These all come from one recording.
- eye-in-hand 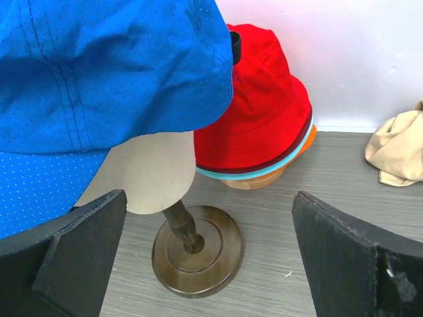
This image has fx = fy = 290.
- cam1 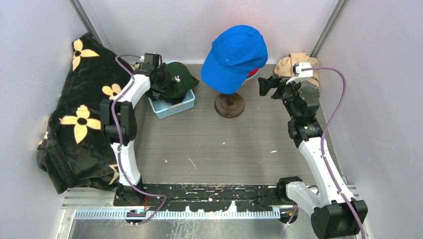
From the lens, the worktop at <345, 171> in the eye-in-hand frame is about 517 mm away.
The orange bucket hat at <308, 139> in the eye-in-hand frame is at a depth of 485 mm.
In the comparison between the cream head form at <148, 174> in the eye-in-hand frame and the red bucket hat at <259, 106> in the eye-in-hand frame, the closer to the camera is the cream head form.
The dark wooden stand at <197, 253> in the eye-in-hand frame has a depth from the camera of 448 mm.
